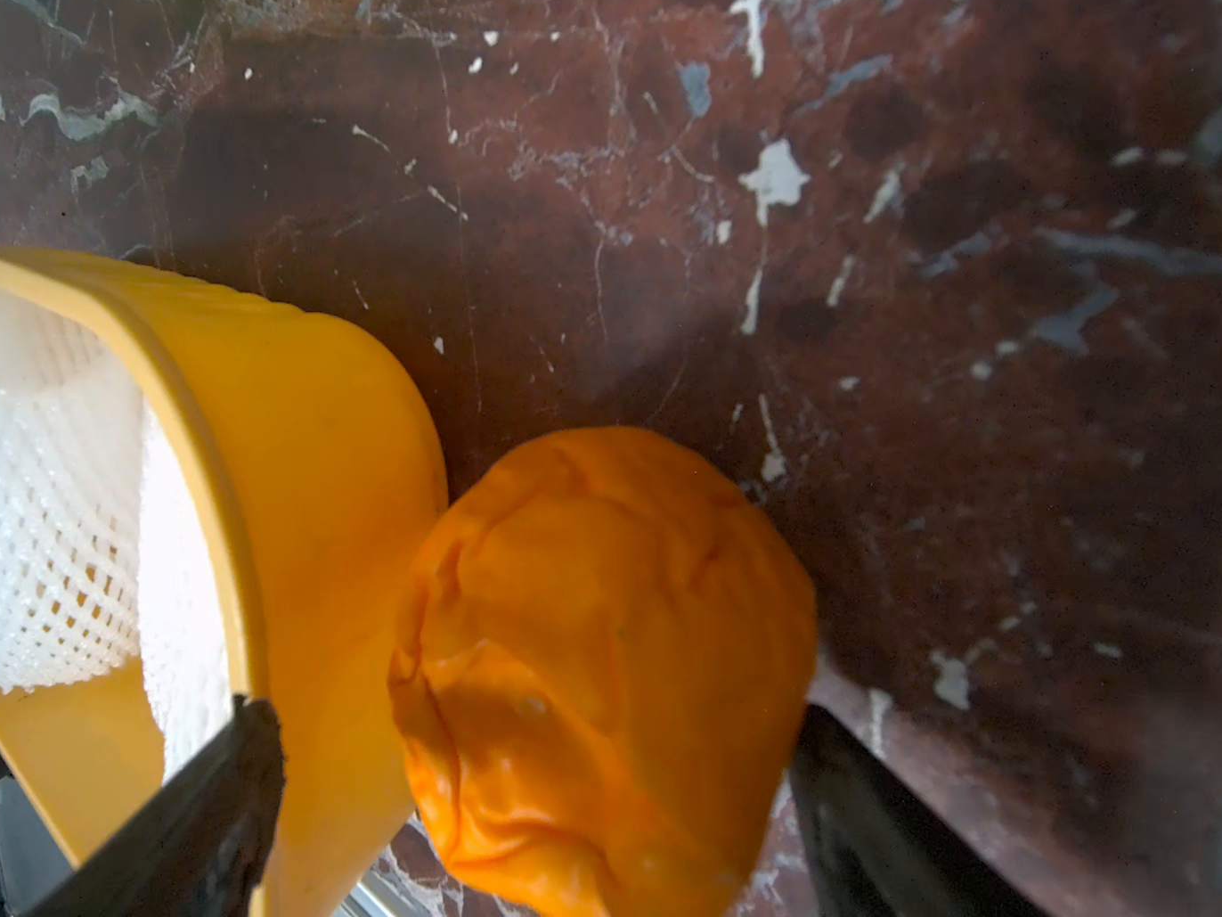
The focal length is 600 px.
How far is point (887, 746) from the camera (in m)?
0.104
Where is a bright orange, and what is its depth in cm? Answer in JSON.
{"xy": [604, 655], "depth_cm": 7.6}
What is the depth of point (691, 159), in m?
0.106
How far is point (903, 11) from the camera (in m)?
0.086
